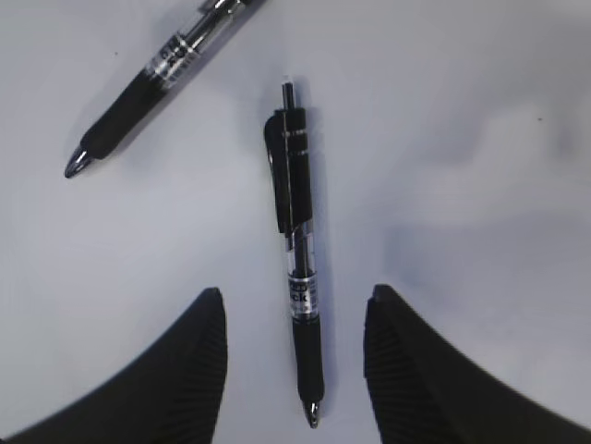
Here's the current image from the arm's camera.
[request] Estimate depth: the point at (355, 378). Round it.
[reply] 20 cm
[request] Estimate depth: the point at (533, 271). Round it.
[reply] 18 cm
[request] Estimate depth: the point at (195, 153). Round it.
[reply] 18 cm
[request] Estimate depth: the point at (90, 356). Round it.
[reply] 21 cm
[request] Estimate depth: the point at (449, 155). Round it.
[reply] 17 cm
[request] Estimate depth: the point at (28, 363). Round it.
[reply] 22 cm
